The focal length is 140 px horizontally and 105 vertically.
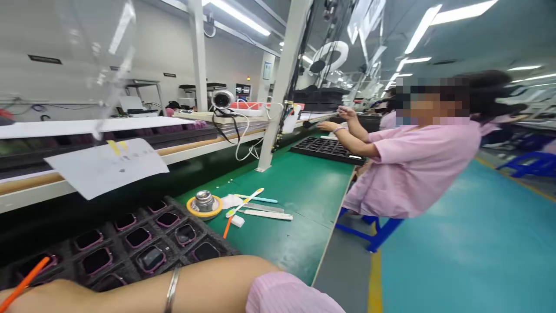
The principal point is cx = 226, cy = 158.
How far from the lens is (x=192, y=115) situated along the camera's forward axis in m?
0.469

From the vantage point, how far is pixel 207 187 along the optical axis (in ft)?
1.720

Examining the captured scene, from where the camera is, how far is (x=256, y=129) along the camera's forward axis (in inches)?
20.06

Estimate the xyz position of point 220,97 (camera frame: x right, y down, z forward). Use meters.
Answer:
(-0.016, -0.217, 0.373)

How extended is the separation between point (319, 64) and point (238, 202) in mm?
674

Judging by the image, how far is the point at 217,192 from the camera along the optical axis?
1.606 feet

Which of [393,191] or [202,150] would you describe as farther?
[393,191]

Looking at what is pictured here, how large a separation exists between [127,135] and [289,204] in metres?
0.479

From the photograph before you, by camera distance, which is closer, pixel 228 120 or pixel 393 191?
pixel 228 120

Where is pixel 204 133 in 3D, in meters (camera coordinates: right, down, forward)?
(-0.056, -0.080, 0.344)

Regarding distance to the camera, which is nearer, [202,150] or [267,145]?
[202,150]

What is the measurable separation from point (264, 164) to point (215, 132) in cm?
35.5

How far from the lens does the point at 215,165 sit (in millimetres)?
985

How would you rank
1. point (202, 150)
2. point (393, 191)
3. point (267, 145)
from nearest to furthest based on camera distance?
point (202, 150)
point (267, 145)
point (393, 191)

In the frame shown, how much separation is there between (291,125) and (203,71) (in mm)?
552

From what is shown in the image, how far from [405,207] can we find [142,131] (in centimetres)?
122.1

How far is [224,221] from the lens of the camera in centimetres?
36.6

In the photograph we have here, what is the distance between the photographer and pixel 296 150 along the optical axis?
0.875 metres

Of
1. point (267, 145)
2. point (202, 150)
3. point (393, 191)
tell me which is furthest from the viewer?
point (393, 191)

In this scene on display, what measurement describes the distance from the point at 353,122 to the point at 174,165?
120.1 cm

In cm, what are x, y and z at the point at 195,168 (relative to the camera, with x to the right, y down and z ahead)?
(-19.7, 8.3, 86.4)

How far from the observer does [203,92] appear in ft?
2.352

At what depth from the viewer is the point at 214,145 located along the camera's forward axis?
0.380 meters
